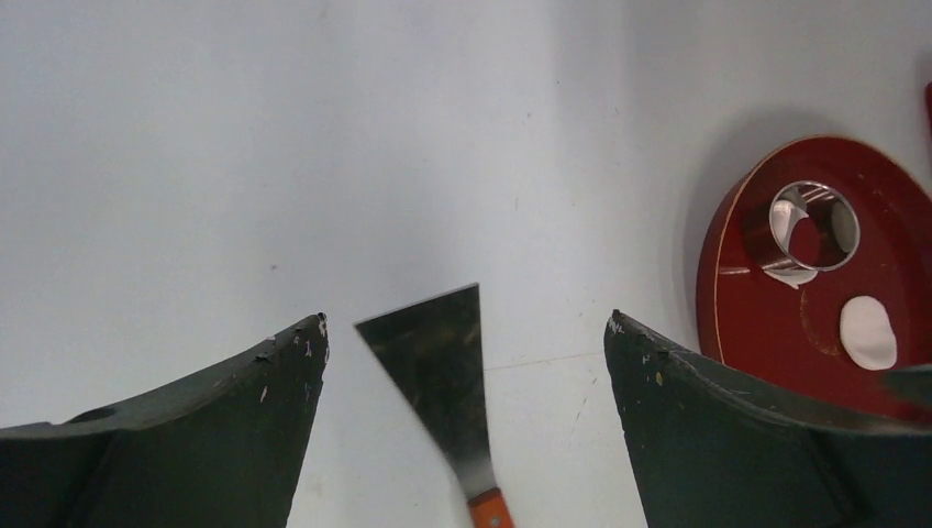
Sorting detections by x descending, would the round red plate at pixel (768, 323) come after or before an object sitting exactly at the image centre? Before
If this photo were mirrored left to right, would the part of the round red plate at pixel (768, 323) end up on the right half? No
